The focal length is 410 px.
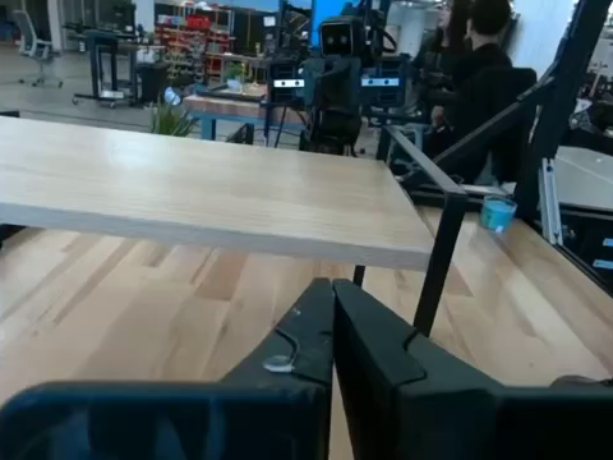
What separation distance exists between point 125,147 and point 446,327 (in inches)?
13.91

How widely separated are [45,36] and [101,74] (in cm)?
58.9

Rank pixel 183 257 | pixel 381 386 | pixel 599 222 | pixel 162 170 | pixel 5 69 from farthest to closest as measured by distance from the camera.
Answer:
pixel 5 69, pixel 599 222, pixel 183 257, pixel 162 170, pixel 381 386

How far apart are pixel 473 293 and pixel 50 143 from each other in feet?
1.541

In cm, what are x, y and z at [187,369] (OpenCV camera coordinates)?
(-8.6, 10.1, 29.4)

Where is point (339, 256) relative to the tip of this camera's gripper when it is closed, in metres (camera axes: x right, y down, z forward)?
(0.011, -0.005, 0.120)

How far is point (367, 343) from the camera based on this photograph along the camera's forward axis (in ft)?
0.237

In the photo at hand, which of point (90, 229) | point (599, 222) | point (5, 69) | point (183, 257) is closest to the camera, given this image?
point (90, 229)

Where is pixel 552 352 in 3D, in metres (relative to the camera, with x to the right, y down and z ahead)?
(0.246, 0.123, 0.418)

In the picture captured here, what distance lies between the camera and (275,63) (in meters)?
0.585

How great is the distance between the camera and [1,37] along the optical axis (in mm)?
3819

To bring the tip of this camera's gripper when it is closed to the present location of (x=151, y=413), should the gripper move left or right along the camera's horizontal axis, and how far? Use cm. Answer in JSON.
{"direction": "left", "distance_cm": 2.0}

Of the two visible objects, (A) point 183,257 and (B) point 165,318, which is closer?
(B) point 165,318

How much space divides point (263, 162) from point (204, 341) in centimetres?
15.4

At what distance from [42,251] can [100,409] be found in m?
0.461

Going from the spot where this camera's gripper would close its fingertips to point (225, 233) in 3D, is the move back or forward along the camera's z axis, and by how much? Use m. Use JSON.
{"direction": "forward", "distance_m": 0.112}

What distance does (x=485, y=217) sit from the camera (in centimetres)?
73.3

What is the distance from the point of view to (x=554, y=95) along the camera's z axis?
0.674m

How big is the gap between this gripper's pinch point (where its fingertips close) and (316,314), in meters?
0.027

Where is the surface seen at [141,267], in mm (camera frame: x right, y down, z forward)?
(-167, 38, 410)

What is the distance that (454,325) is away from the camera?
436 mm

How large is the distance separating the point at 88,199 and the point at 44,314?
15.6cm

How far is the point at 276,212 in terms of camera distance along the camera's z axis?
0.823 ft

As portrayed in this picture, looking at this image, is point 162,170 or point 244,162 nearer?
point 162,170

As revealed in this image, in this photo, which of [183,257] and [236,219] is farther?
[183,257]

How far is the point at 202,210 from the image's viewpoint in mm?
240

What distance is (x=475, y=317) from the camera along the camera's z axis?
458mm
